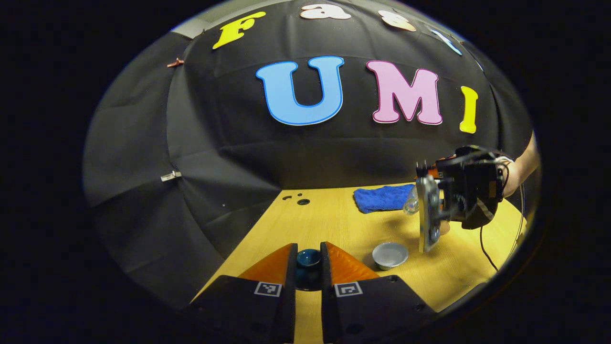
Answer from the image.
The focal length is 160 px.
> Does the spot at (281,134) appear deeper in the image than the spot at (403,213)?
Yes.
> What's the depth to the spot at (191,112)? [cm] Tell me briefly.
Roughly 50.0 centimeters from the viewpoint.
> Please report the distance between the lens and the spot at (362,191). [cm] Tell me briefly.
Its depth is about 60.3 centimeters.
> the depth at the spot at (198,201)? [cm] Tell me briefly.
56.7 centimeters.
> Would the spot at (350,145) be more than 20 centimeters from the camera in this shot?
Yes.
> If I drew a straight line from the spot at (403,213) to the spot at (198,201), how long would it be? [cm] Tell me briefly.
Estimated: 84.5 centimeters.
